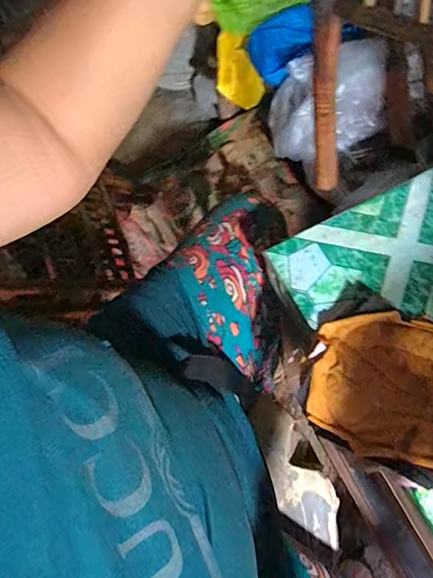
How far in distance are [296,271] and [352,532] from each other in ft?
2.03

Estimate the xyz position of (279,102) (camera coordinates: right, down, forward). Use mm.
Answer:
(111, -316, 736)

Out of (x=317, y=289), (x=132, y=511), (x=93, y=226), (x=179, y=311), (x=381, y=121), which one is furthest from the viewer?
(x=93, y=226)

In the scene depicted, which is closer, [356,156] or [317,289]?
[317,289]

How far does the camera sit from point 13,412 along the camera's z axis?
22.4 centimetres

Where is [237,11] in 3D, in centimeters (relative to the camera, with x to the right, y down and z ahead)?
(4.3, -50.8, 79.8)

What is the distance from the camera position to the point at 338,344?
0.42m

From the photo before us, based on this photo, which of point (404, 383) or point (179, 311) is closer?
point (404, 383)

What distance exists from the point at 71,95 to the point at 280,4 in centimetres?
62.0

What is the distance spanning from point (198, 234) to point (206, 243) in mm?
26

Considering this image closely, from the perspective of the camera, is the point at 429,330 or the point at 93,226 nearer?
the point at 429,330

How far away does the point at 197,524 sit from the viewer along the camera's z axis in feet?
0.91

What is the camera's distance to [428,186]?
1.567 ft

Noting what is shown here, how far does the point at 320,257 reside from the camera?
0.47 meters

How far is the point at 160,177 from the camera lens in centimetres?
111.8

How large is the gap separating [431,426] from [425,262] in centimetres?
16.4

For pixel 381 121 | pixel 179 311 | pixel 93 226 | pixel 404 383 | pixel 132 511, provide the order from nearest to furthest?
pixel 132 511, pixel 404 383, pixel 179 311, pixel 381 121, pixel 93 226

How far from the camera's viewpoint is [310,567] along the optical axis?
1.514 feet

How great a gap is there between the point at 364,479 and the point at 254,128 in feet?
2.69

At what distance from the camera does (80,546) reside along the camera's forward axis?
220 millimetres

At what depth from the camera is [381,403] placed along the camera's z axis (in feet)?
1.28

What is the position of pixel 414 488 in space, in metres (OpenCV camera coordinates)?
(0.168, 0.166, 0.369)

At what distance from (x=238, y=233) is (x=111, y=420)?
1.184 feet
